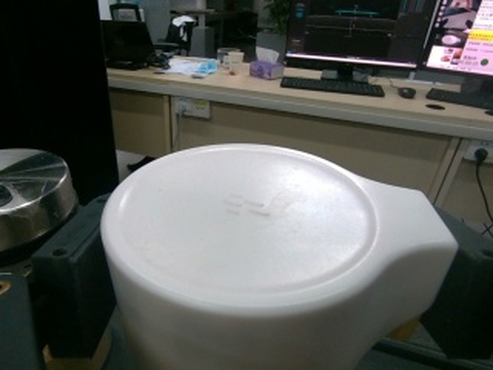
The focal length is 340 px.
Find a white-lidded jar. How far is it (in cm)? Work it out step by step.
Pixel: (262, 232)
Opposite edges: (107, 256), (453, 256)
Size in the image = 453 - 107 = 346 px
Real size ~ 7.0 cm
Distance from the camera = focal length * real size / size in the image = 340 * 7.0 / 346 = 6.9 cm
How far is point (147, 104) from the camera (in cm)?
162.4
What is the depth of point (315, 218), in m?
0.07
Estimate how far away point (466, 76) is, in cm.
144.9
